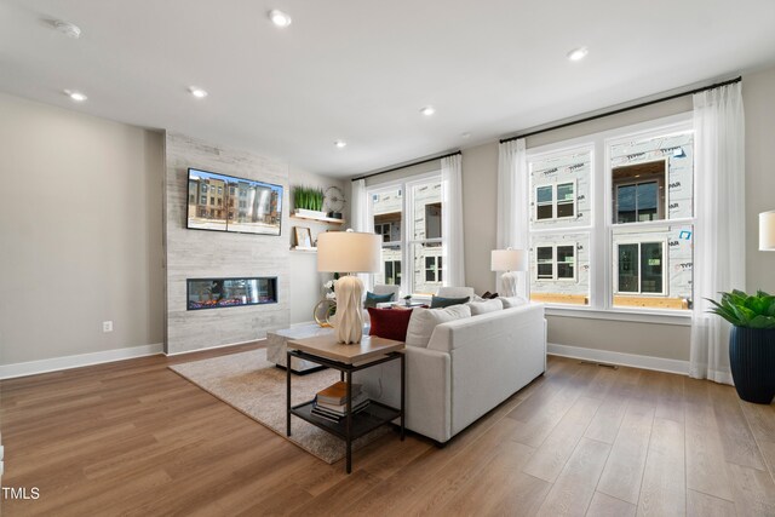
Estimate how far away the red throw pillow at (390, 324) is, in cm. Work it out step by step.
Edges: (367, 310), (413, 310)
True size ≈ 34.0 cm
Size in the image = 413 − 367 = 46 px
Focal length ≈ 340 px
Distance from the camera = focal length × true size / size in the image = 340 × 34.0 / 46 = 251.3 cm
